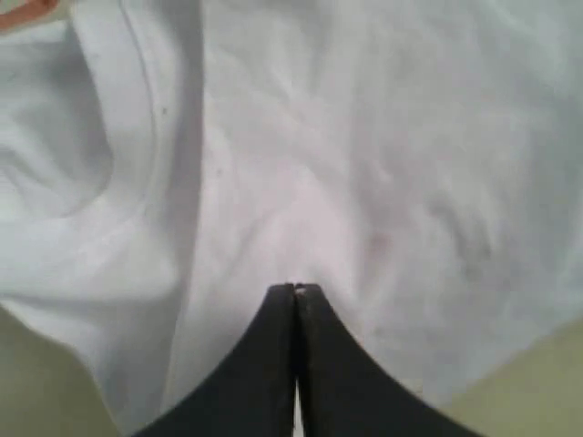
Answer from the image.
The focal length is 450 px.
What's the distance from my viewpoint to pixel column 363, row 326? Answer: Roughly 16.7 centimeters
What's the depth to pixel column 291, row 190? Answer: Roughly 18.1 centimeters
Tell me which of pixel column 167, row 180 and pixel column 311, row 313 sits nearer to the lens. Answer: Pixel column 311, row 313
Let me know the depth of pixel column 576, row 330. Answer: Roughly 15.9 centimeters
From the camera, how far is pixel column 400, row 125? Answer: Roughly 17.5 centimeters
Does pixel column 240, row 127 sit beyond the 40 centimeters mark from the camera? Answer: No
